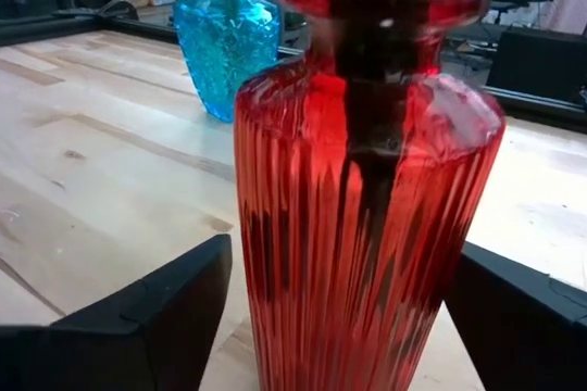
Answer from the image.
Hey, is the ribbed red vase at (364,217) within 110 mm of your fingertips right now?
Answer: Yep
